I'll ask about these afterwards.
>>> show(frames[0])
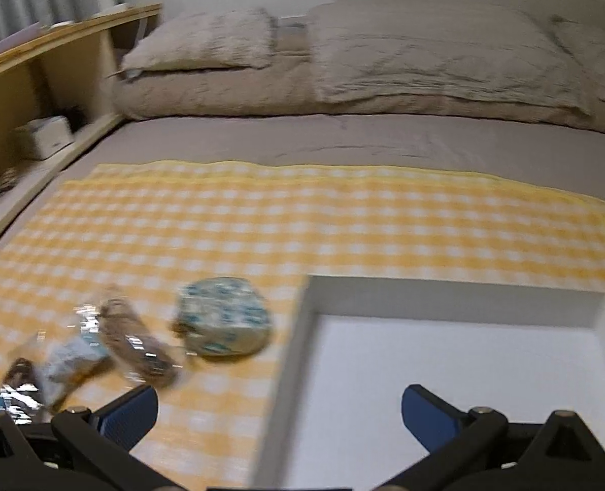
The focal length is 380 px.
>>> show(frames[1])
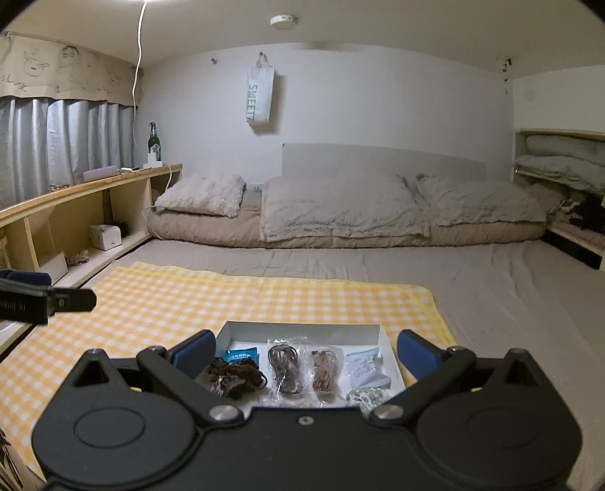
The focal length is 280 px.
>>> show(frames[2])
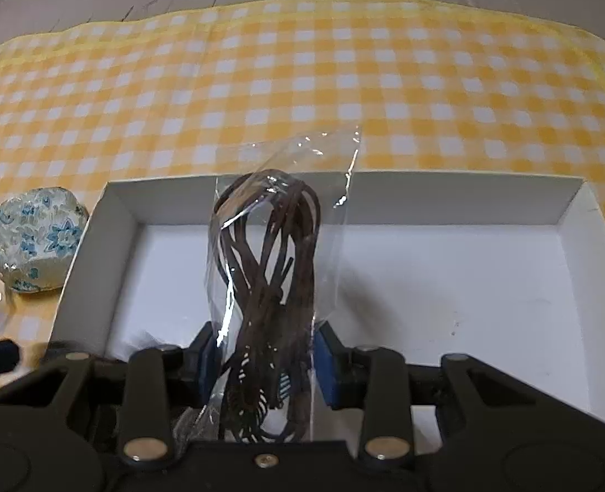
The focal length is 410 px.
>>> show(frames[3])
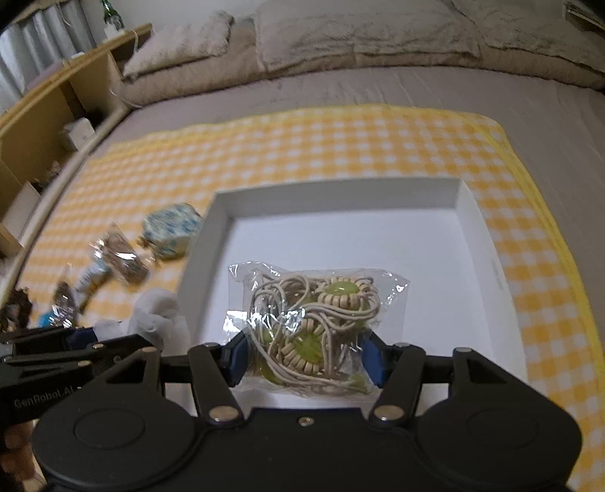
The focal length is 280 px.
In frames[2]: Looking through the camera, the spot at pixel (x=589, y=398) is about 7.8in away.
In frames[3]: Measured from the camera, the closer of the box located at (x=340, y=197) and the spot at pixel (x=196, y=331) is the spot at pixel (x=196, y=331).
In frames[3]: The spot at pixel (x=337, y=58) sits 26.6in from the camera.
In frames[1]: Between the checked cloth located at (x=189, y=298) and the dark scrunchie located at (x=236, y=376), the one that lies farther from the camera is the checked cloth.
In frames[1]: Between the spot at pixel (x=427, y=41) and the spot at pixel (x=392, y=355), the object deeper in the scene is the spot at pixel (x=427, y=41).
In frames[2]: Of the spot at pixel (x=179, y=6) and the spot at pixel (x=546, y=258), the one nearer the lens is the spot at pixel (x=546, y=258).
